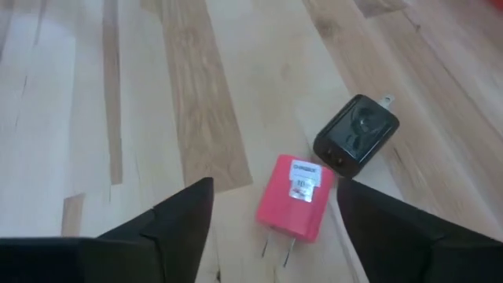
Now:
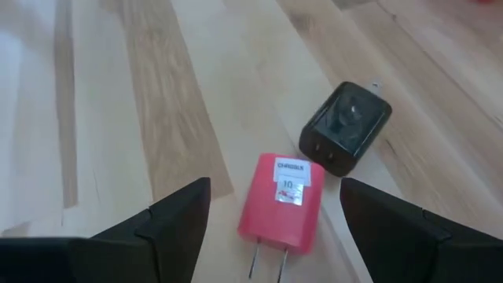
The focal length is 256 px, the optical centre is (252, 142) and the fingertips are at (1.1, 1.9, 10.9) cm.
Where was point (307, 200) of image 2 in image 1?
[315, 198]
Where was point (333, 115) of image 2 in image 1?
[345, 125]
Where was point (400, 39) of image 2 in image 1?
[420, 50]
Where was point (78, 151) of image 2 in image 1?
[123, 137]
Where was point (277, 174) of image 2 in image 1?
[293, 174]
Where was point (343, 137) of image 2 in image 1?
[352, 145]
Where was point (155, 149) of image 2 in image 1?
[187, 141]
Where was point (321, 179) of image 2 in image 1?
[329, 181]
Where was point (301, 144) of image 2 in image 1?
[315, 147]
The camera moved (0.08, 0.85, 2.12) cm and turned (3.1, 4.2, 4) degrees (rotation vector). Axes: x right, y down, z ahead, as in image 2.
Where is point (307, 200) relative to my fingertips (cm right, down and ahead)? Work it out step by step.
Same point in image 1: (315, 198)
Lens distortion: small
Corrected for the turn = (315, 198) rotated by (-3.1, -4.2, -4) degrees = (300, 208)
Parallax in y = 208 - 200 = 8 px, too small to triangulate
Depth ≈ 11.1 cm
Right of the camera = (x - centre x) * depth / focal length = (307 - 252) * 11.1 / 256 = 2.4 cm
Down from the camera = (y - centre y) * depth / focal length = (200 - 142) * 11.1 / 256 = 2.5 cm
Offset = (right, down, depth) - fingertips = (2.4, 2.5, 11.1) - (1.1, 1.9, 10.9) = (1.3, 0.6, 0.2) cm
Would the fingertips close on that exact spot? yes
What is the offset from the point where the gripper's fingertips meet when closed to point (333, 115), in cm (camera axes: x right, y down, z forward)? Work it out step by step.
Same point in image 1: (345, 125)
Lens distortion: small
Corrected for the turn = (345, 125) rotated by (-3.1, -4.2, -4) degrees = (323, 133)
Parallax in y = 133 - 115 = 18 px
Pixels from centre = 133 - 142 = -9 px
Depth = (focal length * move down - pixels from centre * move ahead) / parallax = (256 * 0.85 - (-9) * 2.12) / 18 = (217.6 - (-19.08)) / 18 = 236.68 / 18 = 13.1 cm
Right of the camera = (x - centre x) * depth / focal length = (333 - 252) * 13.1 / 256 = 4.1 cm
Down from the camera = (y - centre y) * depth / focal length = (115 - 142) * 13.1 / 256 = -1.4 cm
Offset = (right, down, depth) - fingertips = (4.1, -1.4, 13.1) - (1.1, 1.9, 10.9) = (3.0, -3.3, 2.2) cm
Would the fingertips close on that exact spot? no
